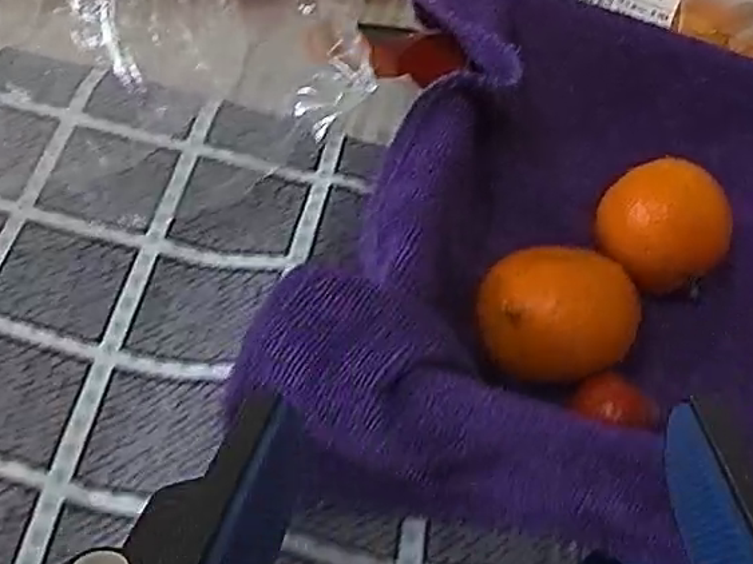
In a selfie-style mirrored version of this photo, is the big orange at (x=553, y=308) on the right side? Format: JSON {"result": "no"}
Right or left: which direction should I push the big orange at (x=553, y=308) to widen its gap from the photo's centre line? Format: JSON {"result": "right"}
